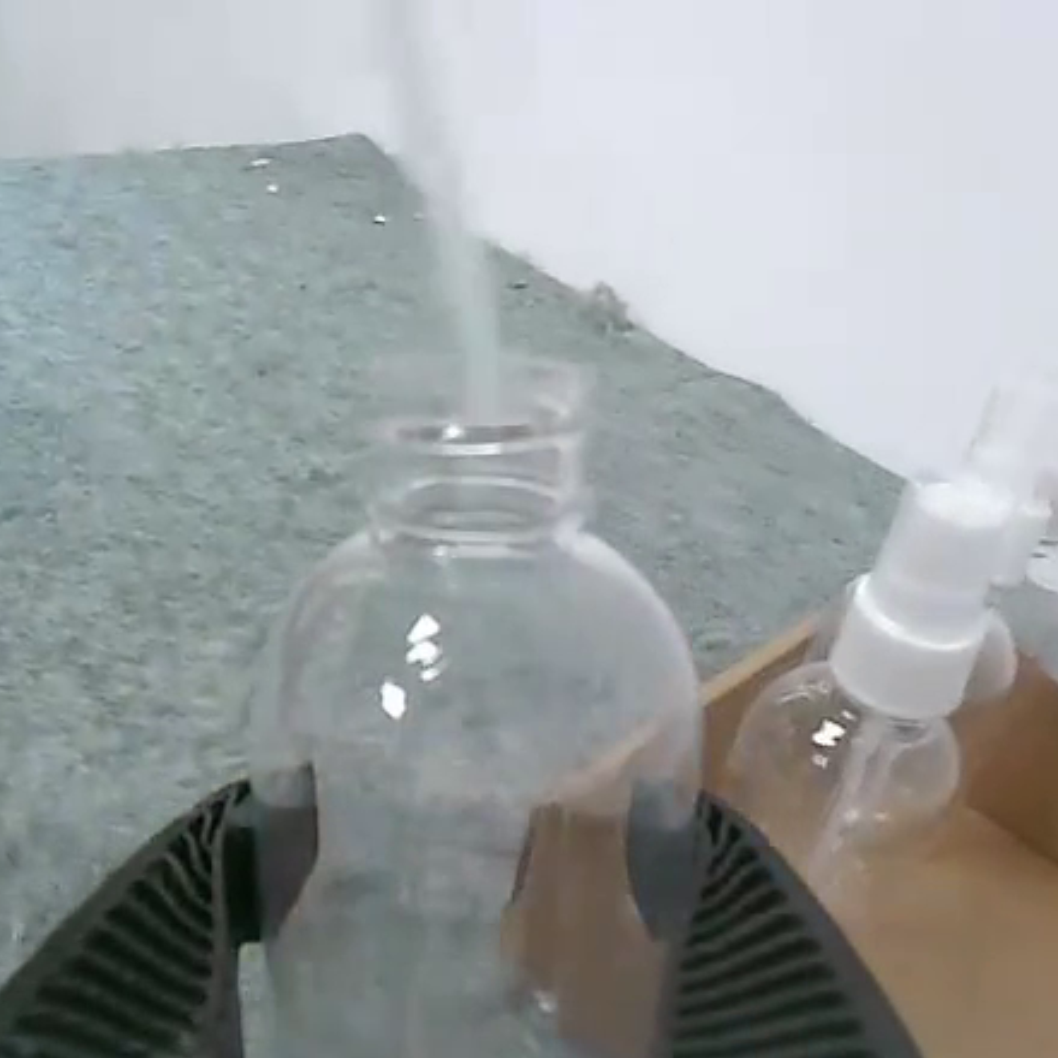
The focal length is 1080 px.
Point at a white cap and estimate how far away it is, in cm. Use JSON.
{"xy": [912, 626], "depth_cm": 18.8}
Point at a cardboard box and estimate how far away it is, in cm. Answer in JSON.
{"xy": [1051, 955], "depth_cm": 26.7}
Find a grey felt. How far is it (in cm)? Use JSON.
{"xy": [25, 438], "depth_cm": 38.1}
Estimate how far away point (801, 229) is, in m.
0.457
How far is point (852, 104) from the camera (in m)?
0.425
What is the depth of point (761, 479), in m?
0.440
